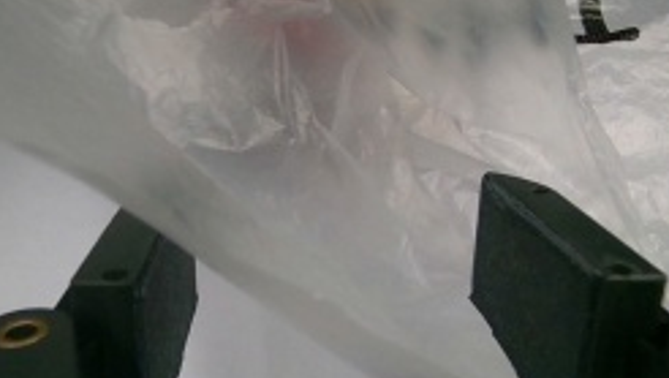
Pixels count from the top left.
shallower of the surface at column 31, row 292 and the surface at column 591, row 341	the surface at column 591, row 341
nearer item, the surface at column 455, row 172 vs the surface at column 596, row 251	the surface at column 596, row 251
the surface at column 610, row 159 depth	25.0 centimeters
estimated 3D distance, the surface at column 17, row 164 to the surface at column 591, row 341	22.7 centimeters
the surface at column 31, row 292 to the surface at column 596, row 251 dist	18.3 centimeters
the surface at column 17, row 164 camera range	23.2 centimeters
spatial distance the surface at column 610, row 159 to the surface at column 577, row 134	1.6 centimeters
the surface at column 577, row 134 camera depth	25.3 centimeters
